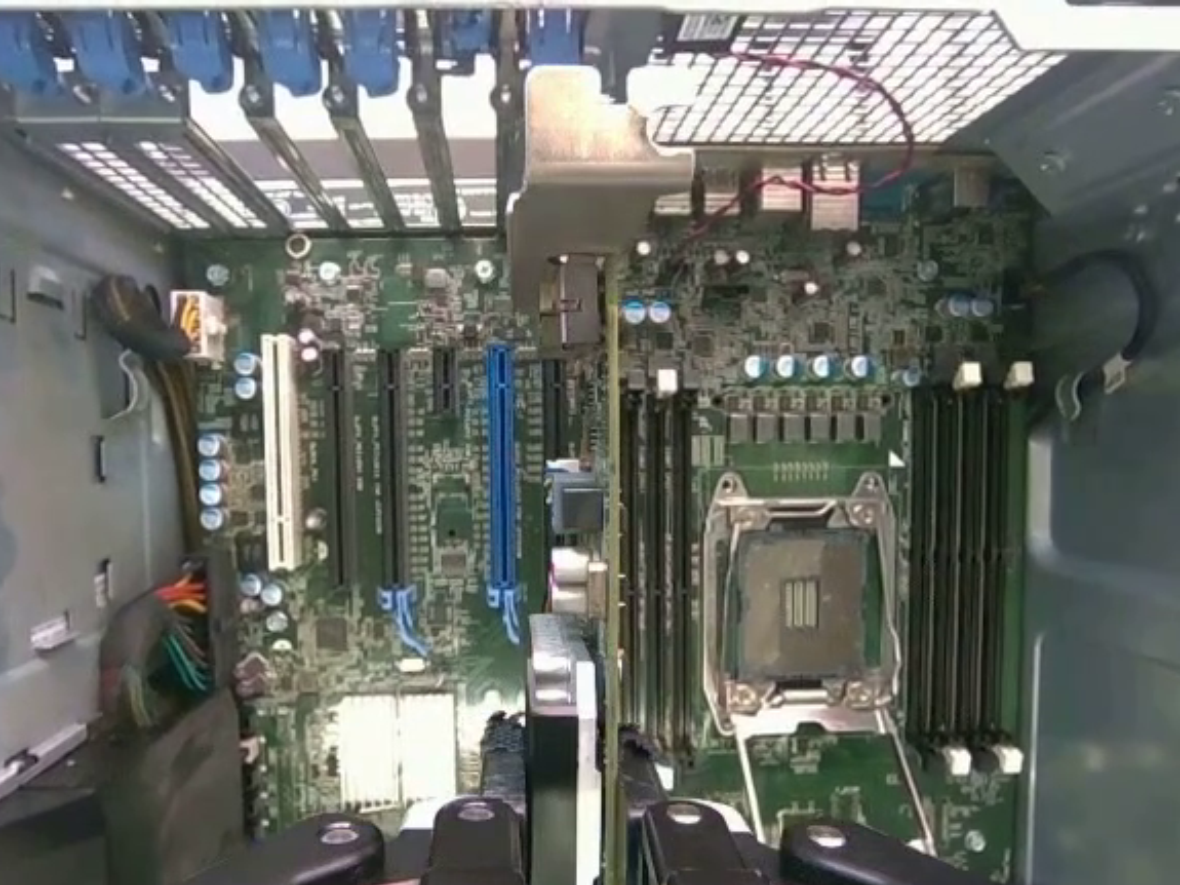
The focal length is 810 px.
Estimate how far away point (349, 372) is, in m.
0.305
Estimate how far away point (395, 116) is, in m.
0.201
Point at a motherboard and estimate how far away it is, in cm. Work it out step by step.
Position in the image: (811, 456)
Opposite edges: (205, 514), (1020, 529)
Span in the image = sqrt((1020 - 205)^2 + (529 - 514)^2) = 815 px
True span: about 31.6 cm
Depth = focal length * true span / span in the image = 810 * 31.6 / 815 = 31.4 cm
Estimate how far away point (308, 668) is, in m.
0.312
